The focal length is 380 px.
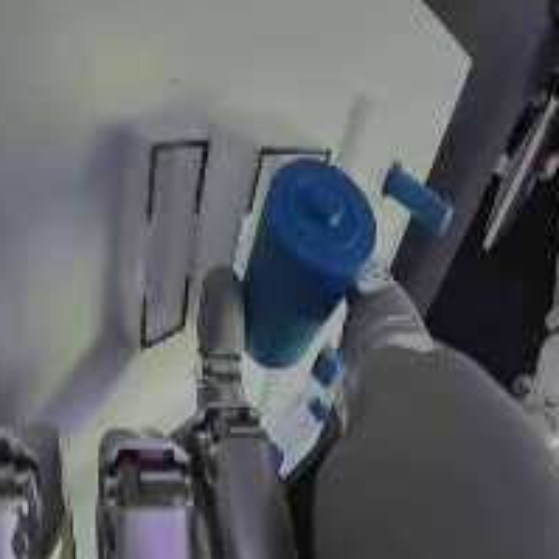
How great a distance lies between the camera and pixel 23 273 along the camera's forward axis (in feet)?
0.294

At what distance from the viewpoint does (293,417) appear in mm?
319

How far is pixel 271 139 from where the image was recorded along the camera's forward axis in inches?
4.77

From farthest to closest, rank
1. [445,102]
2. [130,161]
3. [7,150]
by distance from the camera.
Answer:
[445,102] → [130,161] → [7,150]

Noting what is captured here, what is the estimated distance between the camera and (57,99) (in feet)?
0.264

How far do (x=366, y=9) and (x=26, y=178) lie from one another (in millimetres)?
142

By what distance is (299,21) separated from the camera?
0.129 metres

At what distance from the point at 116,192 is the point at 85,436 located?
0.078 m

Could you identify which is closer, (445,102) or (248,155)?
(248,155)

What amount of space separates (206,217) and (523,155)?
5.688ft

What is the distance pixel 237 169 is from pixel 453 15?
197mm

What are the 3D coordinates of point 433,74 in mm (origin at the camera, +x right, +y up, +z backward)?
(99, 112, -231)

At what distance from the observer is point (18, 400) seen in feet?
0.328

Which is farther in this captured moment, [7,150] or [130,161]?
[130,161]

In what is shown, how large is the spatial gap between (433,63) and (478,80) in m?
0.128

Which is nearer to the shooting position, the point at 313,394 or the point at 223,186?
the point at 223,186

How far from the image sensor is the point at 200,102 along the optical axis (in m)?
0.115

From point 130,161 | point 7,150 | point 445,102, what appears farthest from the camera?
point 445,102

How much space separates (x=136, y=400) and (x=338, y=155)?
0.426 feet

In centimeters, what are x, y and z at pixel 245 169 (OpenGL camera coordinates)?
(-1.0, 2.7, -11.8)

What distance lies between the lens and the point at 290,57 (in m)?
0.134

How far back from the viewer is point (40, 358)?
10.3 cm

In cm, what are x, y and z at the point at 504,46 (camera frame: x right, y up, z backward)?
(22.3, 20.3, -33.3)
